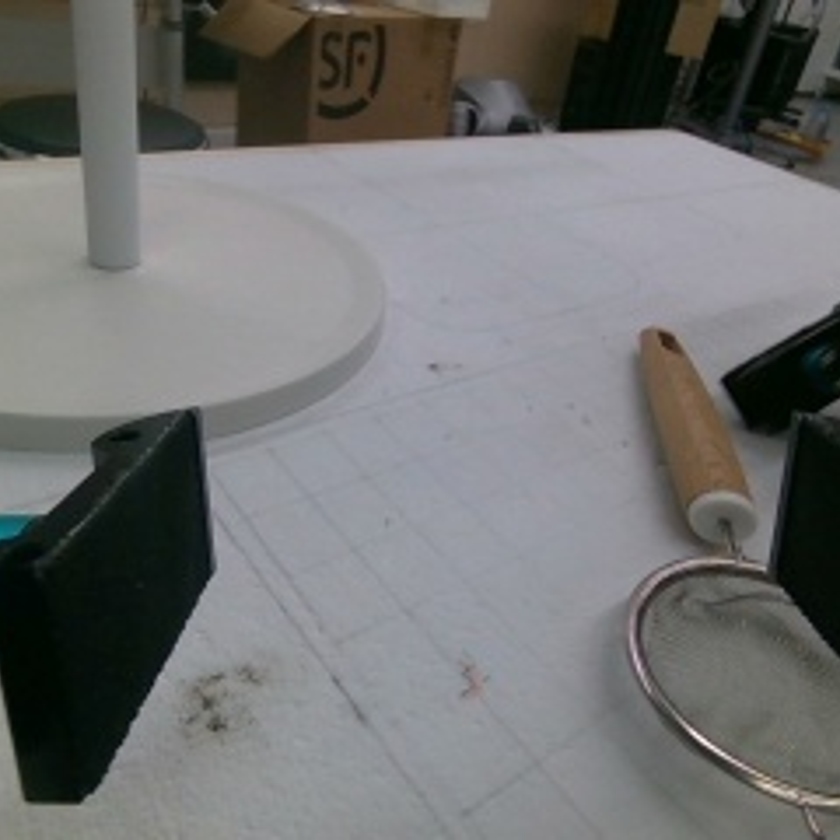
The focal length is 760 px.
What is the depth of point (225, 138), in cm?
240.4
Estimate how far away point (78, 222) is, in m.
0.315
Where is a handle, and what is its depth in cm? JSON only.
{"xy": [705, 470], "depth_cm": 22.6}
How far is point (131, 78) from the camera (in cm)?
25.7
